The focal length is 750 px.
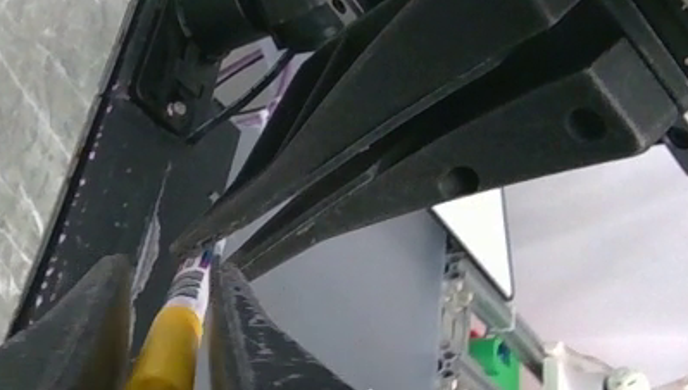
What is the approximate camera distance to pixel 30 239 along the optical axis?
1.338 feet

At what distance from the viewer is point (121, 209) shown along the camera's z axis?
1.547 ft

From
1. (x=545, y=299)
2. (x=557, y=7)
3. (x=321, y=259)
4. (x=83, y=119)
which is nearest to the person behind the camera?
(x=557, y=7)

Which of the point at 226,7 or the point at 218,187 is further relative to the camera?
the point at 218,187

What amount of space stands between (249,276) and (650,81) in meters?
0.11

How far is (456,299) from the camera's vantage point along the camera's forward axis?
901mm

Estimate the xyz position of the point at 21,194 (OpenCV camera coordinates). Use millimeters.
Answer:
(-187, 0, 408)

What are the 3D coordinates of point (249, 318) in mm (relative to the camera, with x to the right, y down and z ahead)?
(-14, 18, 107)

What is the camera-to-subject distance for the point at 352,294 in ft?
2.33

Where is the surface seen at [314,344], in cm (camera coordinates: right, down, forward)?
(-2.7, 12.7, 64.1)

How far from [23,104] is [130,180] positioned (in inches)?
3.57

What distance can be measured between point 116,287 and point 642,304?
2.11 meters

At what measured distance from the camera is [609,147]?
0.530 ft

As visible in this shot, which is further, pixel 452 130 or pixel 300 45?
pixel 300 45

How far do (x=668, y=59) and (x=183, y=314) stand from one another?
10.9 centimetres

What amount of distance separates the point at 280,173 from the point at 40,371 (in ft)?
0.37

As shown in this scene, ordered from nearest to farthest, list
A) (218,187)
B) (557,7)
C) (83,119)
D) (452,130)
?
(557,7) < (452,130) < (83,119) < (218,187)

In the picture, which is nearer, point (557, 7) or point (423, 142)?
point (557, 7)

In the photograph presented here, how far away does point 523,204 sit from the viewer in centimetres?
170.3

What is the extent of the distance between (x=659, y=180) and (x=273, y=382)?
1629 mm

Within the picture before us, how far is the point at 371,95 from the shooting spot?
0.18 metres

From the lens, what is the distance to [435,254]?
2.919 feet

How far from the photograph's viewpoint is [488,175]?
0.590 feet
